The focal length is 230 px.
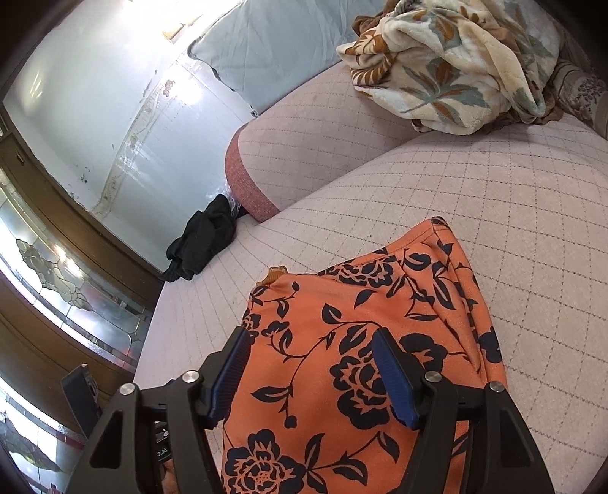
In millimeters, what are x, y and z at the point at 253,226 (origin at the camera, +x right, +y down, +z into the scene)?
(-139, -106, 593)

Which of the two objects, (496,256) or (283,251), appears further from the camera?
(283,251)

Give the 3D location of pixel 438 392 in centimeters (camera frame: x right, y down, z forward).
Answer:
(4.6, 4.3, 6.2)

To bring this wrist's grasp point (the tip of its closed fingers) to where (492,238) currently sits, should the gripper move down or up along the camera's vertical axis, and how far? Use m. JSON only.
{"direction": "up", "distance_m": 0.066}

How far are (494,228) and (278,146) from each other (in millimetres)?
448

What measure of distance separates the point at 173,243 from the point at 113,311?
612 mm

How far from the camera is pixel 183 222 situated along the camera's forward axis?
1001 mm

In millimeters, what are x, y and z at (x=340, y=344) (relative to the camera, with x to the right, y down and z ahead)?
(25, 58, 165)

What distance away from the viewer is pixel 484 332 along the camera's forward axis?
0.389 ft

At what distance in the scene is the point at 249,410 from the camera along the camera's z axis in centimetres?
15.8

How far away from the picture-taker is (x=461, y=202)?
0.225 m

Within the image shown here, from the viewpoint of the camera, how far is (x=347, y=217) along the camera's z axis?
0.347 metres

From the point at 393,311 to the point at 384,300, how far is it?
0.017m

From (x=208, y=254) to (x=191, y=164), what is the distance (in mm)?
475

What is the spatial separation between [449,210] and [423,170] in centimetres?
10.4

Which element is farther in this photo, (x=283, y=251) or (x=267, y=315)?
(x=283, y=251)

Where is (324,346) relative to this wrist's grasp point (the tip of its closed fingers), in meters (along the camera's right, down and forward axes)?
(0.013, 0.025, 0.042)

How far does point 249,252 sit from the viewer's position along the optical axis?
496mm

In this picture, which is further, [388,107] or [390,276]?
[388,107]

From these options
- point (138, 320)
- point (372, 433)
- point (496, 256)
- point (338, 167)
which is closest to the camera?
point (372, 433)

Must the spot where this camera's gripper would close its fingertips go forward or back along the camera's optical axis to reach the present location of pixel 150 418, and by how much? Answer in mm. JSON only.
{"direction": "back", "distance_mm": 71}

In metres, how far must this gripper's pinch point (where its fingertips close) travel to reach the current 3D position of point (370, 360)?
0.051

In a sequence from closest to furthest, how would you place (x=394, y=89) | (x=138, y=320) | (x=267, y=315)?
(x=267, y=315) → (x=394, y=89) → (x=138, y=320)

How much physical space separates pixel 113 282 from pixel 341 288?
1.197 m

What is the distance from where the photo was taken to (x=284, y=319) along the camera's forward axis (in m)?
0.231

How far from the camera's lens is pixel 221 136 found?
697 millimetres

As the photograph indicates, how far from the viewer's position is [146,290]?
40.04 inches
